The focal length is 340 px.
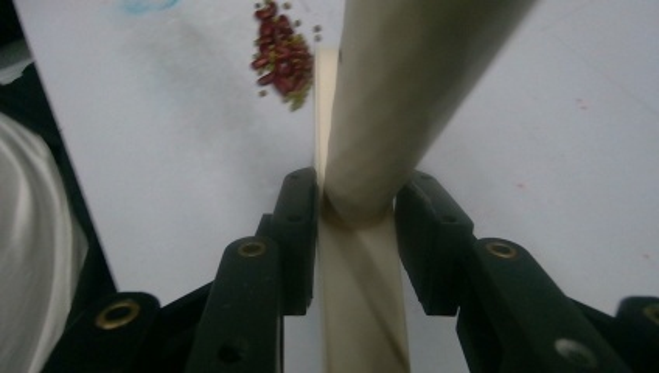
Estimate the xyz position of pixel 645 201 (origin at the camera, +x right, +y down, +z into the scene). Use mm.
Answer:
(191, 9, 202)

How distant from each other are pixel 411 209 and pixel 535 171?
0.163 m

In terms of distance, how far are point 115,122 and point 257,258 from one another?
225mm

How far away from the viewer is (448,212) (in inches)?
3.20

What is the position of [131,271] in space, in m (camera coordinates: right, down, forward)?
(-0.114, 0.049, 0.195)

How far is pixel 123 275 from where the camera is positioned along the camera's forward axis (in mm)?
193

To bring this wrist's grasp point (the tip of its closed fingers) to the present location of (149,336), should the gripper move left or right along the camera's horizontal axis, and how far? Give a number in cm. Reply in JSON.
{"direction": "left", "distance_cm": 3.8}

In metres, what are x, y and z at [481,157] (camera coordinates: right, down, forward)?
(0.098, -0.018, 0.217)

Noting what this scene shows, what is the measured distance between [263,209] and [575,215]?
0.615 ft

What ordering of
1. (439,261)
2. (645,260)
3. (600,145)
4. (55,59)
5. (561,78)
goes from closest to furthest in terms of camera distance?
(439,261) → (645,260) → (600,145) → (561,78) → (55,59)

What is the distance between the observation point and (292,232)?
0.256 feet

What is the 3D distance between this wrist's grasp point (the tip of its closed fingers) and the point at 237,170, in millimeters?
127

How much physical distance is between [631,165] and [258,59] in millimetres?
260

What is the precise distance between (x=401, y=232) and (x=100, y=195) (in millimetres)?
205

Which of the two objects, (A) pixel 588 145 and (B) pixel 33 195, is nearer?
(A) pixel 588 145

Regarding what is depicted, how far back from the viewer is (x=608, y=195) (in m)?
0.204

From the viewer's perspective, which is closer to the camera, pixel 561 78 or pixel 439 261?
pixel 439 261

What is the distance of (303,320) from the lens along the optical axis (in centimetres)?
18.1

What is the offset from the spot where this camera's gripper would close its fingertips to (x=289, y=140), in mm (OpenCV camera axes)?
(-35, -37, 114)

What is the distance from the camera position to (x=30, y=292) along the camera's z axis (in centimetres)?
22.1

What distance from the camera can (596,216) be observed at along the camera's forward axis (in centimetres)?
19.9

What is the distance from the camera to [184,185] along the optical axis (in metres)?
0.215

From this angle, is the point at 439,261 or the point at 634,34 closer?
the point at 439,261

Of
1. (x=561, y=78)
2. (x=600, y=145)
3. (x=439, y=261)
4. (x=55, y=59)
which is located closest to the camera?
(x=439, y=261)

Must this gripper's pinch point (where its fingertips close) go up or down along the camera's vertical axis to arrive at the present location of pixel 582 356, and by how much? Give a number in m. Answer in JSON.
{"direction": "down", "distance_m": 0.017}

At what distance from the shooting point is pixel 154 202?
0.211 m

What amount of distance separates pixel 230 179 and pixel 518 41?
0.774 feet
